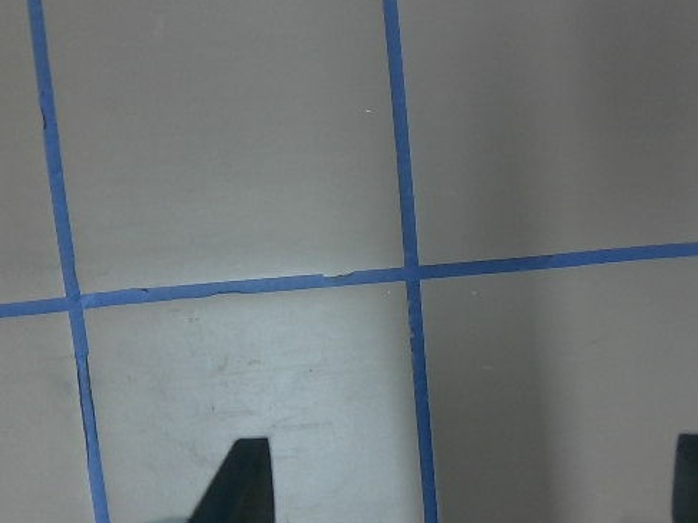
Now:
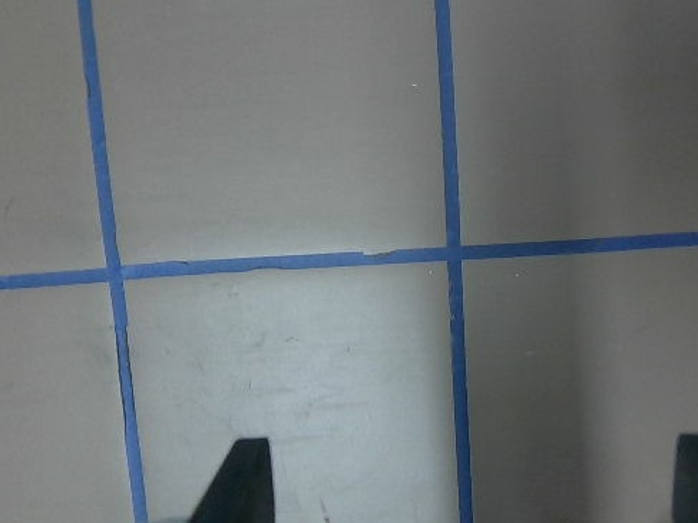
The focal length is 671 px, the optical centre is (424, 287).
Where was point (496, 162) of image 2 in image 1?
[450, 184]
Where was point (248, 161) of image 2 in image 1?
[206, 188]
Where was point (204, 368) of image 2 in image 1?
[167, 394]
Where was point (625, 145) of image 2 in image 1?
[573, 164]
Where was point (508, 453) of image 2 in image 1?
[471, 466]
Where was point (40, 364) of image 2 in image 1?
[0, 396]
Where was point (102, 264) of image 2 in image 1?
[61, 294]
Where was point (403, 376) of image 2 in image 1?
[366, 394]
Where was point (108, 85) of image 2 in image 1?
[63, 116]
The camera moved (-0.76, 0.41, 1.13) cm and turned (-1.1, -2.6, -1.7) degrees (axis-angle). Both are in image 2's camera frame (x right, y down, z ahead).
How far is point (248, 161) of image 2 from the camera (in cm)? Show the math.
Same point in image 1: (206, 188)
Lens distortion: small
Without the rotation = (206, 188) rotated by (1.1, 2.6, 1.7) degrees = (242, 170)
Shift in y = 170 − 161 = 9 px, too small to triangulate
Estimated depth ≈ 45.7 cm
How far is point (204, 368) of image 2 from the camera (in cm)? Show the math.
Same point in image 1: (167, 394)
Lens distortion: small
Without the rotation = (167, 394) rotated by (1.1, 2.6, 1.7) degrees = (199, 372)
Shift in x = 199 − 204 = -5 px, too small to triangulate
Estimated depth ≈ 47.6 cm
